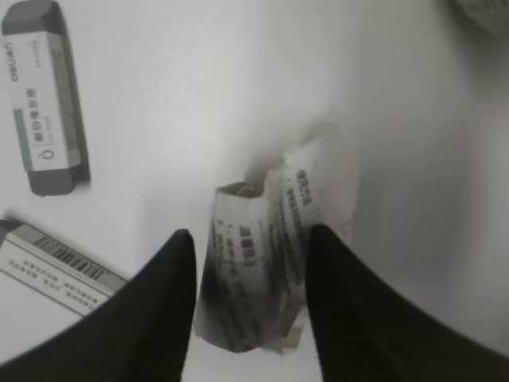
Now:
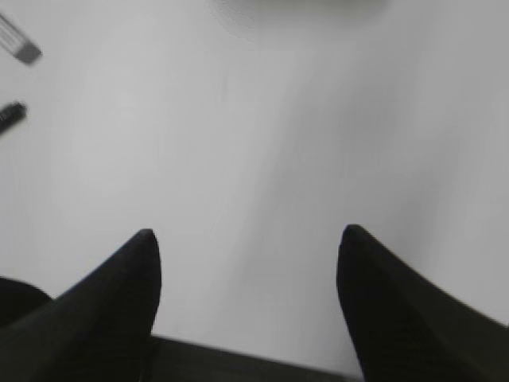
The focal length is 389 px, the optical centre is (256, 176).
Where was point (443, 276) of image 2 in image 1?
out of view
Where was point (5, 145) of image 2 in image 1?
out of view
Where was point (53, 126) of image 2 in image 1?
out of view
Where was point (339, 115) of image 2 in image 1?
out of view
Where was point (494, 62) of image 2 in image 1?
out of view
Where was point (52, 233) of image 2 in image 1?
out of view
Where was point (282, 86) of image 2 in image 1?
out of view
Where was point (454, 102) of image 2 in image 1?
out of view
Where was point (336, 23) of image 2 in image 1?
out of view
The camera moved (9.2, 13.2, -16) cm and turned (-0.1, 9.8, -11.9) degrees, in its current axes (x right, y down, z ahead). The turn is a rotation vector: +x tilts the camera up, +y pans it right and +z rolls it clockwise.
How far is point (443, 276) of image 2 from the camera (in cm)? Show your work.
Match in image 1: out of view, so can't triangulate
Estimated depth ~ 36.5 cm
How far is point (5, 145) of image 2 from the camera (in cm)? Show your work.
Match in image 1: out of view, so can't triangulate
Estimated depth ~ 31.1 cm
